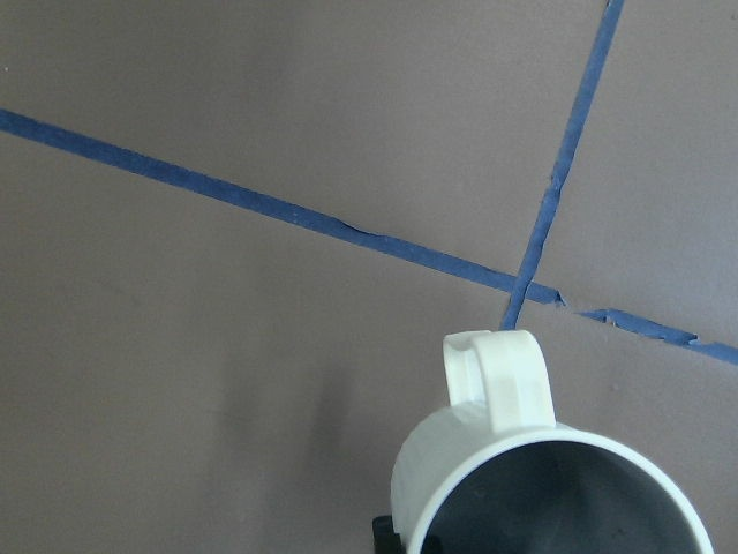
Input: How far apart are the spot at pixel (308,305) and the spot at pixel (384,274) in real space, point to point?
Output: 4.5 centimetres
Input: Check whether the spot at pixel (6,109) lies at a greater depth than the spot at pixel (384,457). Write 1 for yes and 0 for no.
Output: 0
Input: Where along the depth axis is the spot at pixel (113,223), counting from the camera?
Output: 26.8 centimetres
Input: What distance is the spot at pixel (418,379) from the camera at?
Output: 30.7 centimetres
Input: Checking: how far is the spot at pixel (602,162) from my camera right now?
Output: 30.7 centimetres
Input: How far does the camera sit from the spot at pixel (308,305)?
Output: 29.0 centimetres
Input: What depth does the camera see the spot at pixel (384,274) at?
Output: 29.5 centimetres
